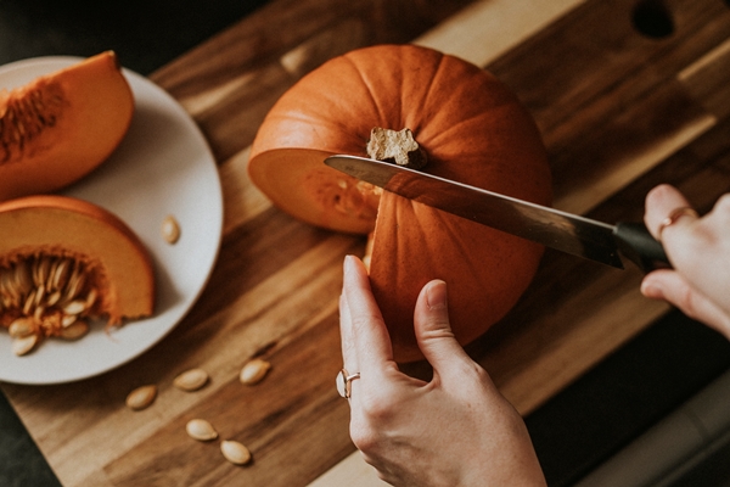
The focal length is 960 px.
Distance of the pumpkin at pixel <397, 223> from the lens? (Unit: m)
~0.596 meters
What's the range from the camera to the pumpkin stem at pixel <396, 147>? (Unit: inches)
~23.1 inches
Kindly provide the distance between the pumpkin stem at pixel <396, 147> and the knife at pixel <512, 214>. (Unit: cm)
~8.2 centimeters
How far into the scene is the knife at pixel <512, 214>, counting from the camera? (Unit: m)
~0.584 meters
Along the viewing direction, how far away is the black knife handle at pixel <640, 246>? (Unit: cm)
~53.0 centimeters
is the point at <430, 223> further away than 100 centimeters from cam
Nope
